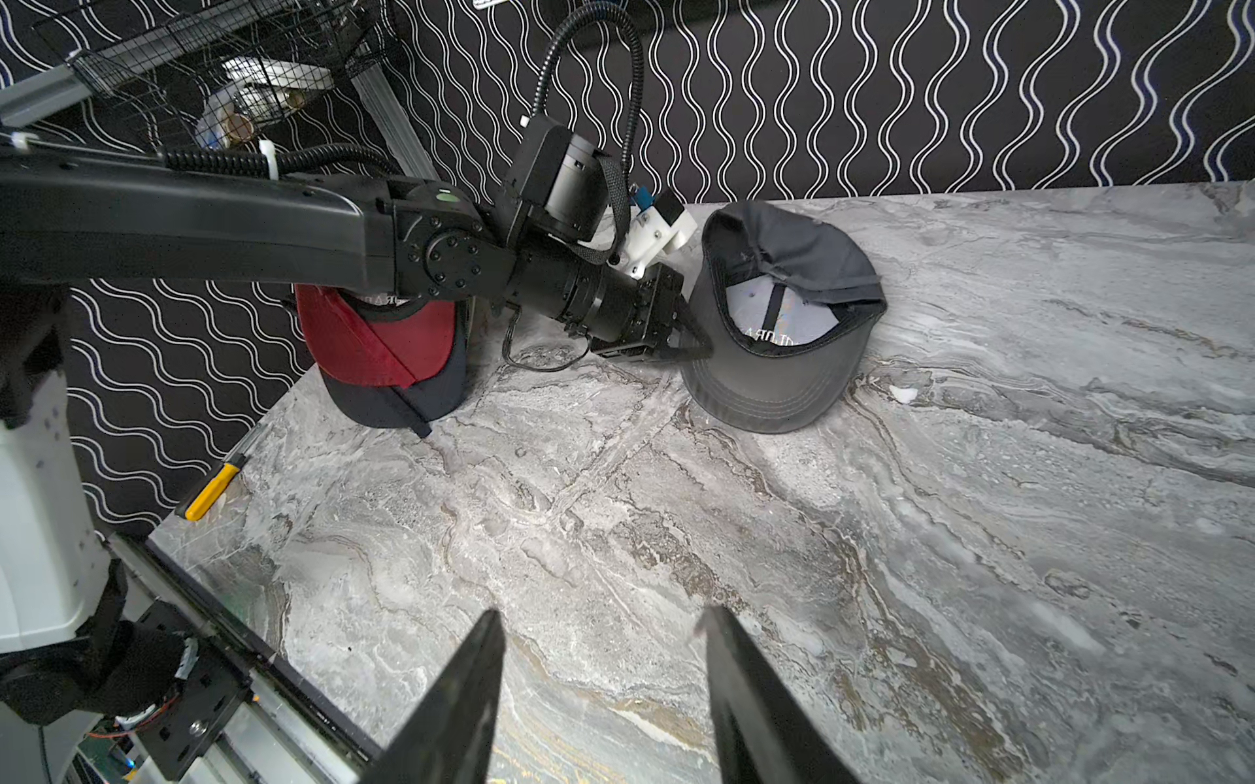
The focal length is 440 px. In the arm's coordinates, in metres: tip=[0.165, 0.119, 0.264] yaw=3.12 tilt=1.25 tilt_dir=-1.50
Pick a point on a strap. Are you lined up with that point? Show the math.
Strap: pixel (616, 183)
Going straight down, the gripper lands at: (722, 768)
Error right in the image ~ -0.005 m
Error up in the image ~ 0.291 m
Image right, in the arm's axes = (cos(yaw), sin(yaw)) = (cos(3.12), sin(3.12)) = (-1.000, 0.022)
Image up, in the arm's axes = (-sin(yaw), cos(yaw)) = (-0.022, -1.000)
Move = error right * image right + error up * image up = -0.005 * (-1.000, 0.022) + 0.291 * (-0.022, -1.000) = (-0.001, -0.291) m
Target = tip + move = (0.165, 0.119) + (-0.001, -0.291) = (0.164, -0.172) m
Length of the move = sqrt((-0.001)**2 + (-0.291)**2) = 0.291 m
Lined up (within 0.02 m)? 0.291 >= 0.02, so no
